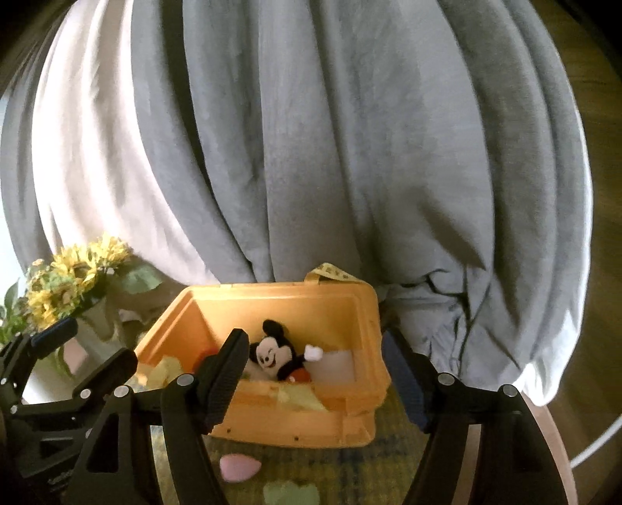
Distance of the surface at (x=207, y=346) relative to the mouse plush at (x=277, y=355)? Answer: approximately 13.9 centimetres
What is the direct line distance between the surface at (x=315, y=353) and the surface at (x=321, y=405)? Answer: approximately 14.1 centimetres
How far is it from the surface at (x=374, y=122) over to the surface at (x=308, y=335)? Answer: approximately 32.4 centimetres
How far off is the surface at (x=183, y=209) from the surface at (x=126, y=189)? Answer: approximately 17.2 centimetres
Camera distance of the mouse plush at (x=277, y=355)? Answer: approximately 32.5 centimetres
